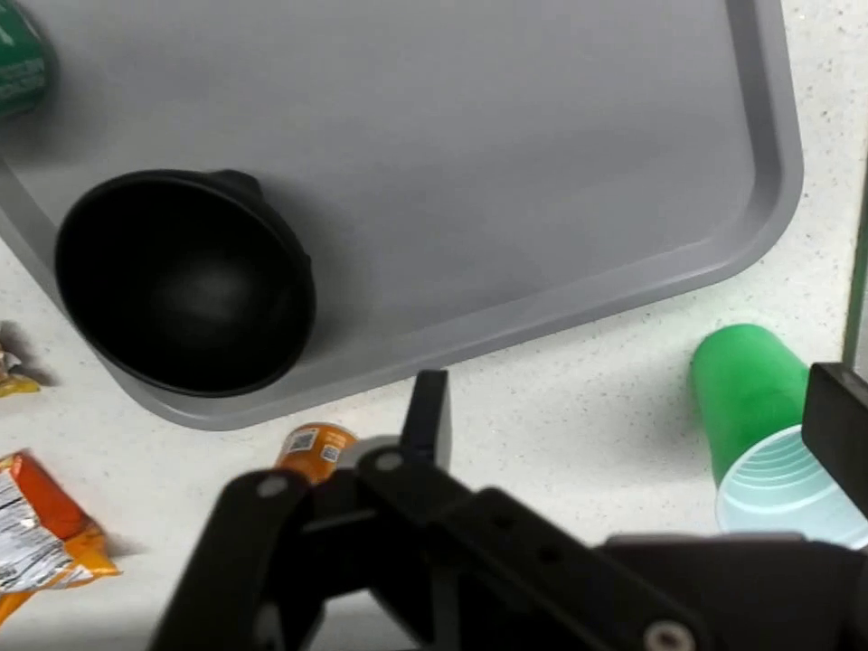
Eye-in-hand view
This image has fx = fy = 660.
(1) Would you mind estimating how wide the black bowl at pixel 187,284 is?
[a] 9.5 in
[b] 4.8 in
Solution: [b] 4.8 in
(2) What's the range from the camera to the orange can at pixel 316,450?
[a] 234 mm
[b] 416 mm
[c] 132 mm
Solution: [b] 416 mm
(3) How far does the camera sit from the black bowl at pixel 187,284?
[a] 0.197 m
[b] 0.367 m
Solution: [b] 0.367 m
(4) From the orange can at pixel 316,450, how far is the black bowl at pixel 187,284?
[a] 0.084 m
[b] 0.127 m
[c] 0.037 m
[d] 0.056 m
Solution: [b] 0.127 m
